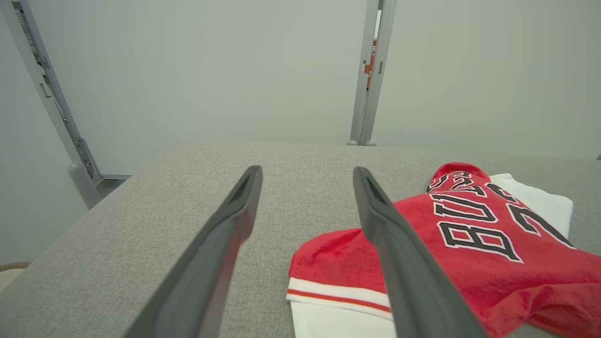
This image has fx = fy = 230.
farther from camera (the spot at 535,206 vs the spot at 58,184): The spot at 58,184
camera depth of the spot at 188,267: 6.0 centimeters
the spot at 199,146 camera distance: 46.4 centimeters
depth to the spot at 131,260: 22.8 centimeters
